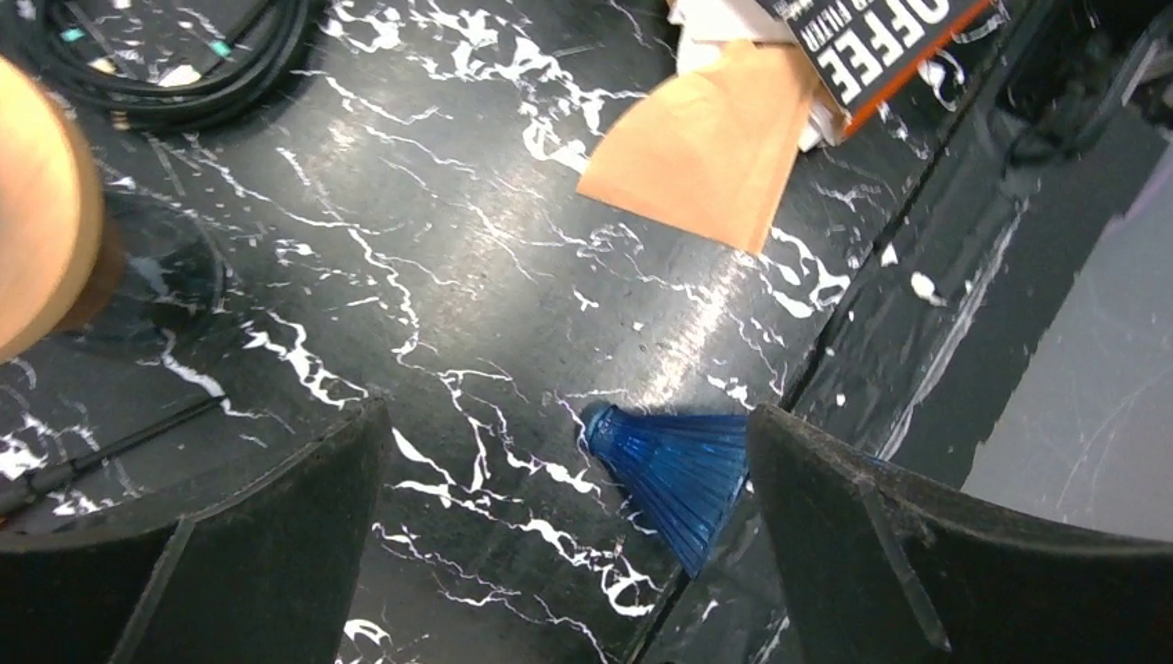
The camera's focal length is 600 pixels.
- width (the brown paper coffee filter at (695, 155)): 9.7 centimeters.
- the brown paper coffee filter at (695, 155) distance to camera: 33.8 centimeters.
